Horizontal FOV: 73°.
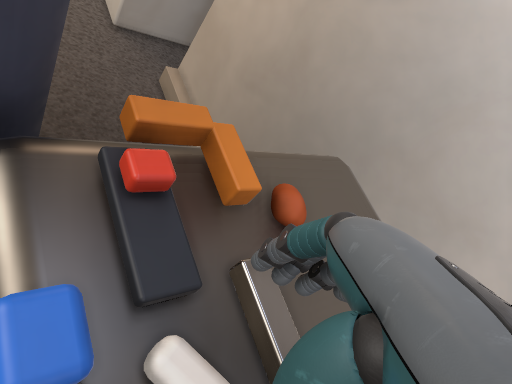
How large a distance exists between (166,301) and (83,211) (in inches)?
3.64

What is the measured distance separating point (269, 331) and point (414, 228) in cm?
93.6

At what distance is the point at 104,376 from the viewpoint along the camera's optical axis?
8.31 inches

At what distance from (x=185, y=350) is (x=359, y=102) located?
1136mm

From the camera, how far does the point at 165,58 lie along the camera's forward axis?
2.310m

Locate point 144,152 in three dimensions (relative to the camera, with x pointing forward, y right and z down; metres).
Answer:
(0.260, -0.084, -0.030)

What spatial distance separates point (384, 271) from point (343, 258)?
0.060 feet

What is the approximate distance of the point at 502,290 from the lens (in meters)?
0.903

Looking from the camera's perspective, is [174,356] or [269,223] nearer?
[174,356]

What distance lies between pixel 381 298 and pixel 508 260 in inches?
40.29

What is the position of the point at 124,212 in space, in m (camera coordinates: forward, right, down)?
(0.252, -0.096, 0.015)

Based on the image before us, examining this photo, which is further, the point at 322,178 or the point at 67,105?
the point at 67,105

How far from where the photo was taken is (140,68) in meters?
2.109

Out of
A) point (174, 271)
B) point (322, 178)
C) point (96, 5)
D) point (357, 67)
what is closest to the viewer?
point (174, 271)

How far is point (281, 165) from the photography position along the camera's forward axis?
1.443 feet

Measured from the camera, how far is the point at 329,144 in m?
1.297

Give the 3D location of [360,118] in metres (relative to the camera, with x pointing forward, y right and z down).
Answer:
(1.196, 0.364, -0.256)

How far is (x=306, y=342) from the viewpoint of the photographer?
0.098 meters

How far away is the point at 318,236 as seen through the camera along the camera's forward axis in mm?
148

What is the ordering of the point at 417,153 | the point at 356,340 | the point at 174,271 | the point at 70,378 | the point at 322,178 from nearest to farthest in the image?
the point at 356,340
the point at 70,378
the point at 174,271
the point at 322,178
the point at 417,153

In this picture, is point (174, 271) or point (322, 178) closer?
point (174, 271)

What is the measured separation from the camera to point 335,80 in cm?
126.8

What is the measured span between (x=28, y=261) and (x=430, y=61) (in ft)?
3.683
